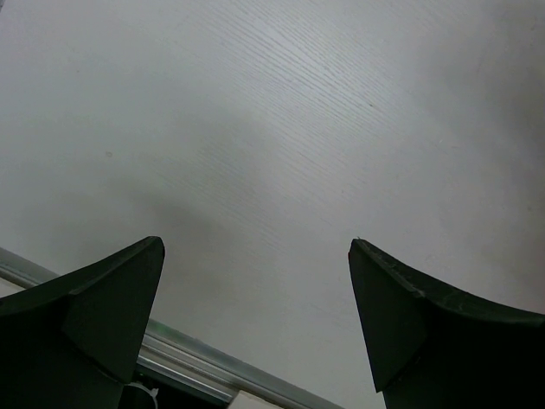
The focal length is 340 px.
1. between the spot at (316, 396) and the spot at (255, 162) which is further from camera
the spot at (316, 396)
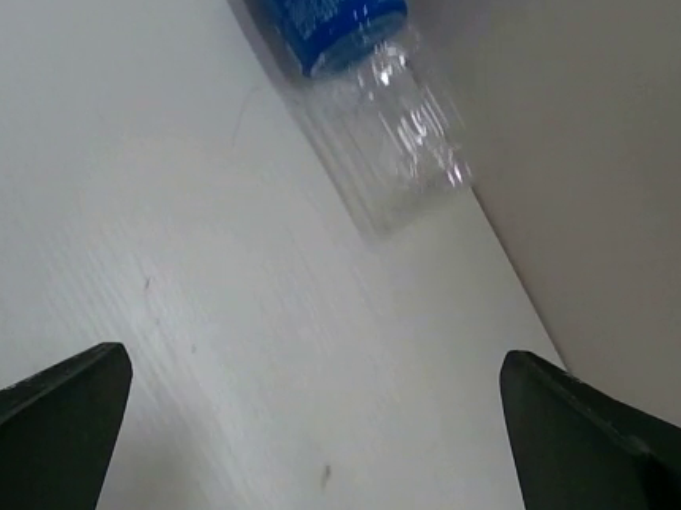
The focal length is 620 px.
2. between the spot at (159, 238) and the spot at (414, 165) which is further from camera
the spot at (414, 165)
